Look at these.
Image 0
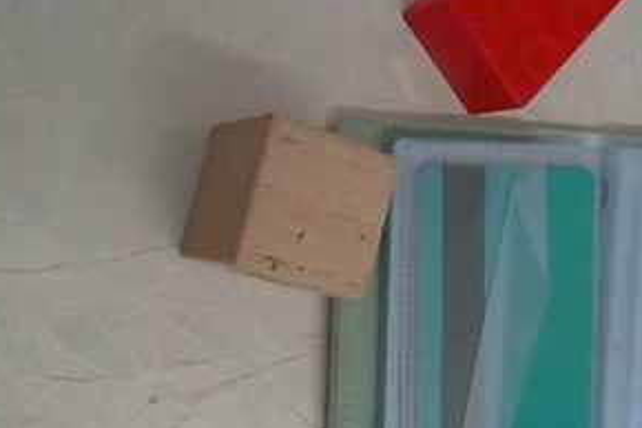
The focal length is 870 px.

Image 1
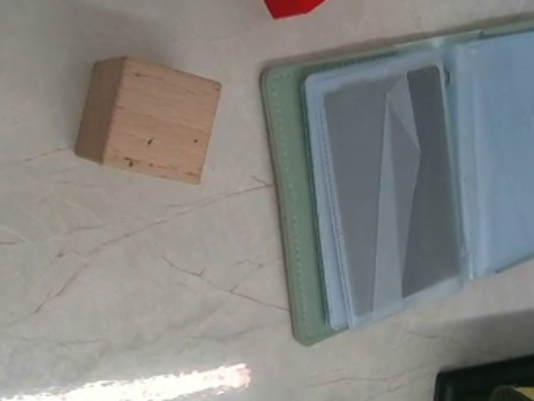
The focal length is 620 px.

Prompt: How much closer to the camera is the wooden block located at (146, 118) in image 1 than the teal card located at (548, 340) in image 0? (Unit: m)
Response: 0.051

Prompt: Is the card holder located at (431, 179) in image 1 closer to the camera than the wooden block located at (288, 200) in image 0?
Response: No.

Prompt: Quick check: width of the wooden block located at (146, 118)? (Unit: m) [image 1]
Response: 0.039

